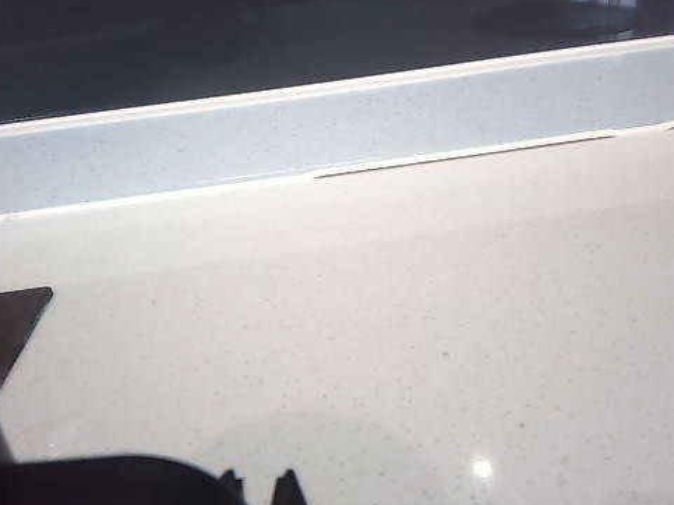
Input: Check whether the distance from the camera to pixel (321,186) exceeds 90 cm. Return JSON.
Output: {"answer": false}
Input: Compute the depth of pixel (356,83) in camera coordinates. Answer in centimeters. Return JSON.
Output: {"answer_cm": 40.2}
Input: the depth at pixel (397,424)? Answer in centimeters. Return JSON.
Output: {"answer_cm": 21.3}
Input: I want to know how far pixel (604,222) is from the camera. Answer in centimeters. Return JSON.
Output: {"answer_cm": 32.8}
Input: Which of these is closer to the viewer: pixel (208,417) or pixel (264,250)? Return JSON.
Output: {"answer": "pixel (208,417)"}
